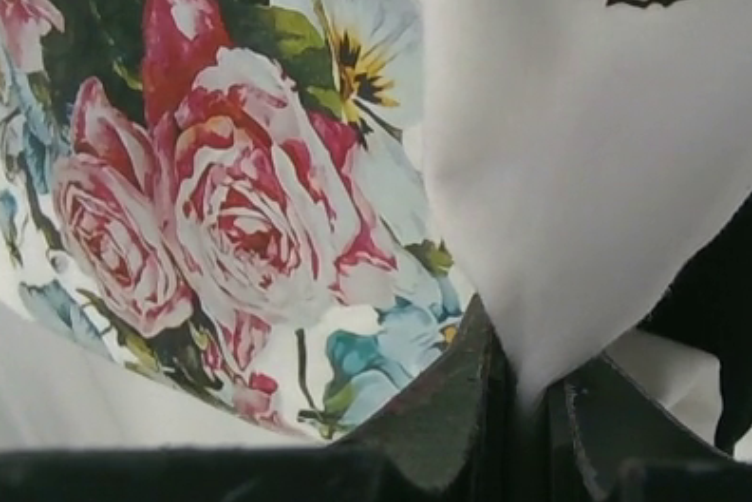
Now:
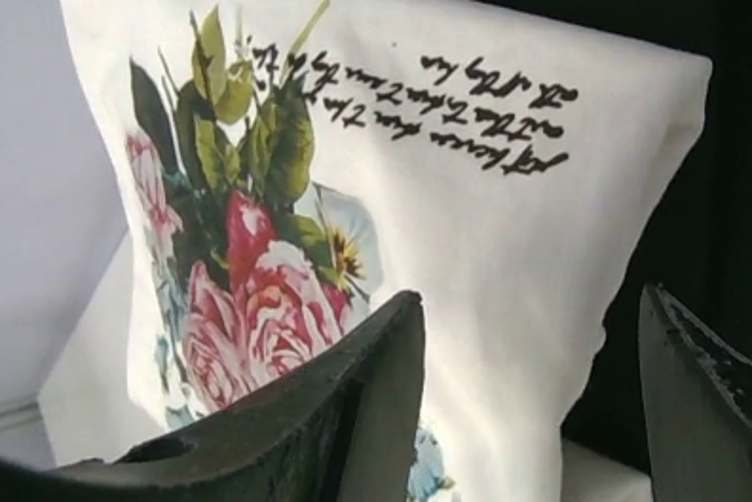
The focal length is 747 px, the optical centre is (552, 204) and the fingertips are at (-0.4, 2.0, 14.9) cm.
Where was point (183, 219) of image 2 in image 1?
[65, 13]
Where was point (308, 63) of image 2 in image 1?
out of view
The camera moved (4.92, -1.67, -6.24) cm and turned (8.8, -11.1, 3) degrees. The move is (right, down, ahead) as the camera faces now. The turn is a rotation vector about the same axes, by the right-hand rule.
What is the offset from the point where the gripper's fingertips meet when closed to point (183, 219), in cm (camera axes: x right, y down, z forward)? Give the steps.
Match in image 1: (65, 13)
Lens distortion: small
Corrected for the turn = (65, 13) rotated by (-8.8, 11.1, -3) degrees = (253, 163)
Shift in x = 253 − 183 = 70 px
Pixels from centre = 253 − 552 = -299 px
Depth = (focal length × move right − pixels from centre × move ahead) ÷ shift = (747 × 4.92 − (-299) × (-6.24)) ÷ 70 = (3675.24 − 1865.76) ÷ 70 = 1809.48 ÷ 70 = 25.8 cm
Right of the camera = (x − centre x) × depth ÷ focal length = (183 − 552) × 25.8 ÷ 747 = -12.7 cm
Down from the camera = (y − centre y) × depth ÷ focal length = (219 − 204) × 25.8 ÷ 747 = 0.5 cm
Offset = (right, down, depth) − fingertips = (-12.7, 0.5, 25.8) − (-0.4, 2.0, 14.9) = (-12.3, -1.5, 10.9) cm
Is that point where the fingertips would close? no
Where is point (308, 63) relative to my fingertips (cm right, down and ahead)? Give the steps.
Match in image 1: out of view, so can't triangulate
Estimated depth ≈ 21.0 cm
Right of the camera = (x − centre x) × depth ÷ focal length = (308 − 552) × 21.0 ÷ 747 = -6.9 cm
Down from the camera = (y − centre y) × depth ÷ focal length = (63 − 204) × 21.0 ÷ 747 = -4.0 cm
Offset = (right, down, depth) − fingertips = (-6.9, -4.0, 21.0) − (-0.4, 2.0, 14.9) = (-6.5, -6.0, 6.1) cm
Is that point where the fingertips would close? no
